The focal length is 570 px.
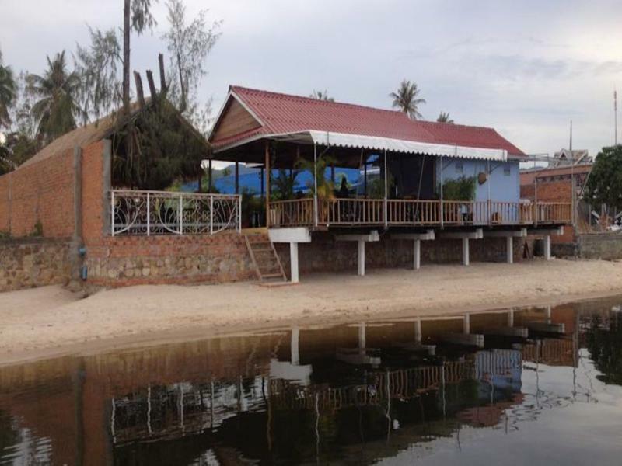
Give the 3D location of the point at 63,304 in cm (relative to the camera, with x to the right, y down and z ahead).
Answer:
(-610, 177, 1410)

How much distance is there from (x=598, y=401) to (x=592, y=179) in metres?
37.6

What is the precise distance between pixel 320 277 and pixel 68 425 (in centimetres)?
1193

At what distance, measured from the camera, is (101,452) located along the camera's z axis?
216 inches

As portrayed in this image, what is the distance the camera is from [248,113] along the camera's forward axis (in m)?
19.6

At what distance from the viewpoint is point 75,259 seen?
15.9m

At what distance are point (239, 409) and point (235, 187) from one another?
14.8 meters

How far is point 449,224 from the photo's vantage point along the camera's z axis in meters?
19.6

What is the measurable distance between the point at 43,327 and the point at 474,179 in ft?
49.6

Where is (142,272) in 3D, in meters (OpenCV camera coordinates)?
(-4.42, 1.05, 15.05)

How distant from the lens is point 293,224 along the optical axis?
1692 cm

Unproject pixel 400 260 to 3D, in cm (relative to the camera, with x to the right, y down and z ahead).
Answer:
(322, 100, 2073)

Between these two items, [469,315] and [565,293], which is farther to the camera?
[565,293]

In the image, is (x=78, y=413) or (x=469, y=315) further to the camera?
(x=469, y=315)

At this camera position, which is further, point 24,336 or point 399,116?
point 399,116

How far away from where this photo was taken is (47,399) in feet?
23.7

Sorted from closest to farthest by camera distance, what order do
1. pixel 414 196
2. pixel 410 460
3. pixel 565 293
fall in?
pixel 410 460, pixel 565 293, pixel 414 196

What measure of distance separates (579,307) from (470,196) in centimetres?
644

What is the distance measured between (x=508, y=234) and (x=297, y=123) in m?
9.54

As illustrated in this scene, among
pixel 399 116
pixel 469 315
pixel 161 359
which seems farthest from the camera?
pixel 399 116

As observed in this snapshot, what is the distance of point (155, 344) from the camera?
1064cm

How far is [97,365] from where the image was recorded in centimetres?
907

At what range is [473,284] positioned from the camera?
682 inches
